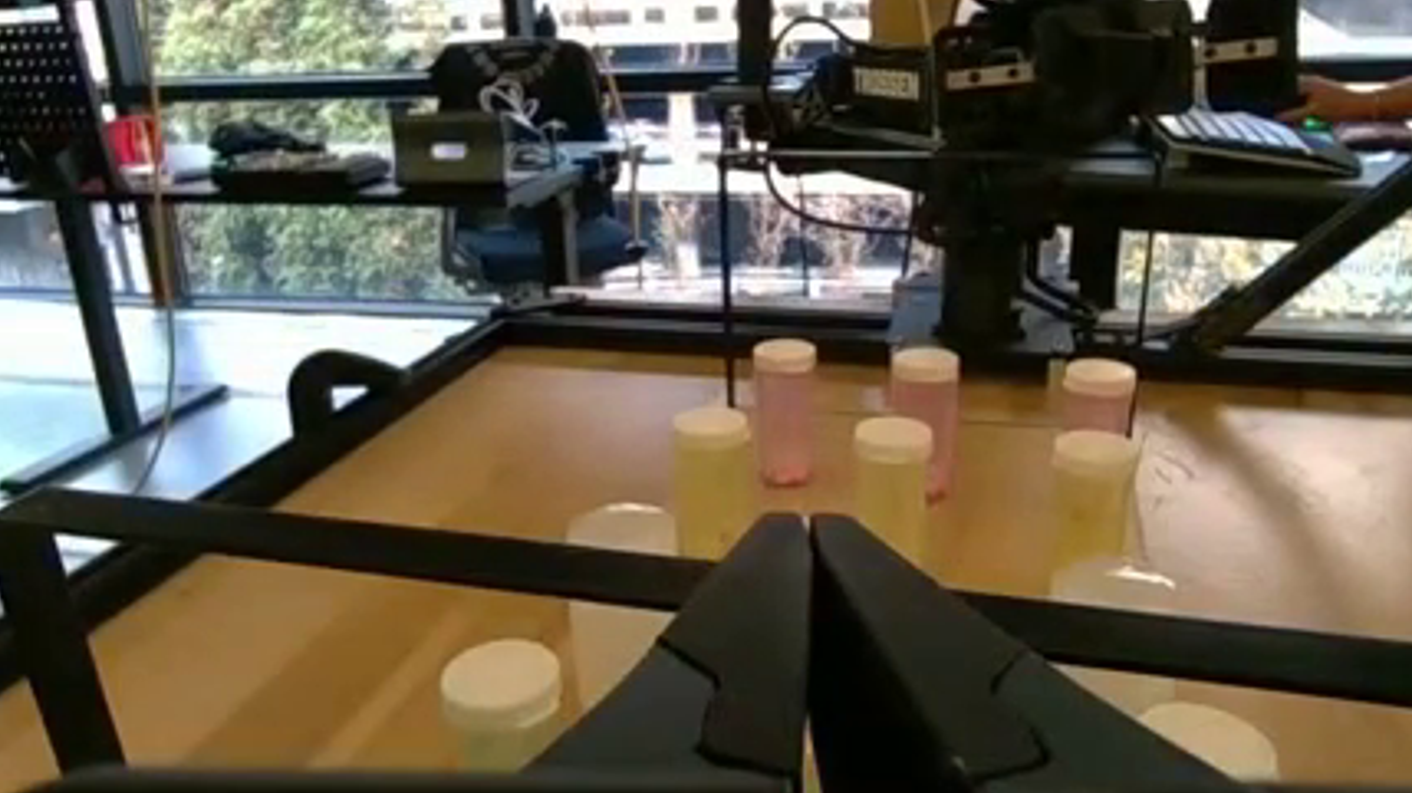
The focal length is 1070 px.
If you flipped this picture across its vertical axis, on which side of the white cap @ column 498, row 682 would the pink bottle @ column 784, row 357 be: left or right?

left

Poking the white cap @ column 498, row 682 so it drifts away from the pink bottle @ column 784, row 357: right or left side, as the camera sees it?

right

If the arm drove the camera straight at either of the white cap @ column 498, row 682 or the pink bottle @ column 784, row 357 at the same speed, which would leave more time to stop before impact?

the pink bottle

